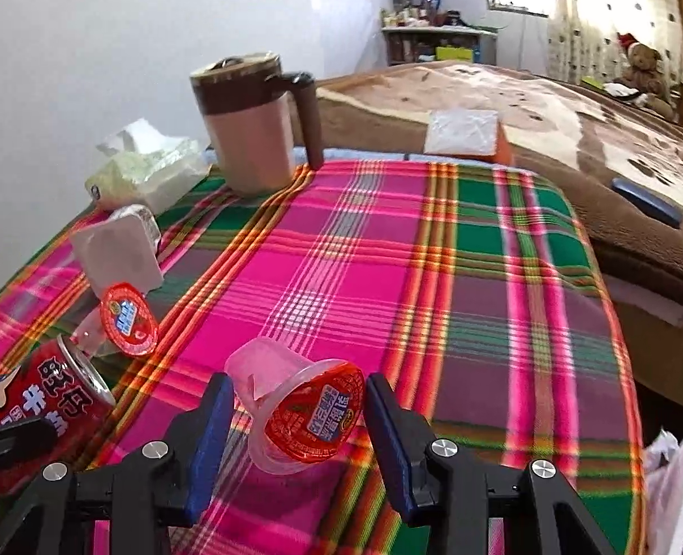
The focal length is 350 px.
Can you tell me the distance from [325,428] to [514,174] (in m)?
0.296

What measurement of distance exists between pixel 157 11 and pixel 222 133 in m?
1.206

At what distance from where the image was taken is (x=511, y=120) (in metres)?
0.678

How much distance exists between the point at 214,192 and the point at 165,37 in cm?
116.4

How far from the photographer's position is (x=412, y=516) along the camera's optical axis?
6.2 cm

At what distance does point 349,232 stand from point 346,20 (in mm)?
2076

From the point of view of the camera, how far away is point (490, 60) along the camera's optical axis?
1.896 m

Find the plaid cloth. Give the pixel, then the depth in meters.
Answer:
(416, 289), 0.208 meters

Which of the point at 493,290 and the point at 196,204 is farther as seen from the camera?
the point at 196,204

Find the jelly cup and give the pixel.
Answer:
(303, 419)

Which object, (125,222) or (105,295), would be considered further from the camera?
(125,222)

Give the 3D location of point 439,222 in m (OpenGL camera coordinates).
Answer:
(0.077, 0.043, -0.263)

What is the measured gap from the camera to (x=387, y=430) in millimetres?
87

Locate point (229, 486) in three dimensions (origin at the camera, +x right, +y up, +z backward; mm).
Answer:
(-46, -89, -125)

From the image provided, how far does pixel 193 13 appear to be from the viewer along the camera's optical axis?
3.308 ft

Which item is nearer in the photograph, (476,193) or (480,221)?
(480,221)

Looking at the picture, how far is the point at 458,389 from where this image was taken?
0.154 meters

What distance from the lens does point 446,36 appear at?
1896 mm

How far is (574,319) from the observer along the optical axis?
0.176 m
